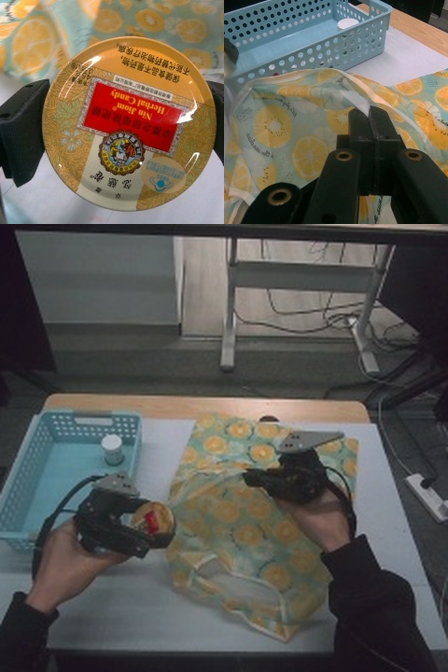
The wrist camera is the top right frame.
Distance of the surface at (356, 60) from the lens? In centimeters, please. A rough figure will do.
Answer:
36cm
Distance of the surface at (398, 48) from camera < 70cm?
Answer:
Yes
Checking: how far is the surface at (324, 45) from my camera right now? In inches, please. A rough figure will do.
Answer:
12in
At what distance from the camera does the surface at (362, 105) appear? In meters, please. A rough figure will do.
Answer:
0.12m
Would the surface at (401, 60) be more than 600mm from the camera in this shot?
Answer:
No
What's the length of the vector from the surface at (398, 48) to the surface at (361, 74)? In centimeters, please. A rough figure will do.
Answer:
11cm
